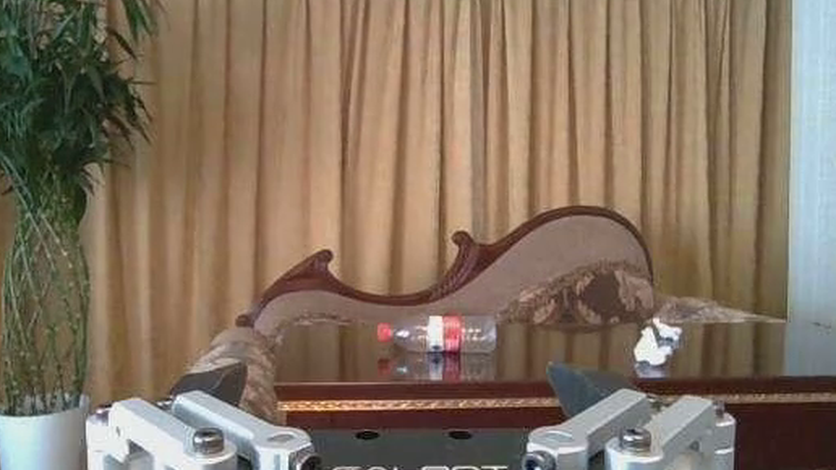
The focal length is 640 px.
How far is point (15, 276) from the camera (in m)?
2.267
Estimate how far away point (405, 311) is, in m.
2.475
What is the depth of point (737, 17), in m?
3.314
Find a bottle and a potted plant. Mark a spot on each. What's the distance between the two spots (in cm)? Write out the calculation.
Bottle: pixel (426, 333), depth ≈ 112.7 cm
Potted plant: pixel (38, 93), depth ≈ 217.2 cm
Offset in the image plane ≈ 139.1 cm
Depth offset = 217.2 − 112.7 = 104.5 cm
Distance = √(offset in the image plane² + depth offset²) = √(139.1² + 104.5²) = 174.0 cm
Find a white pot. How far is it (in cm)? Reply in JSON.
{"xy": [38, 446], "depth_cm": 224.2}
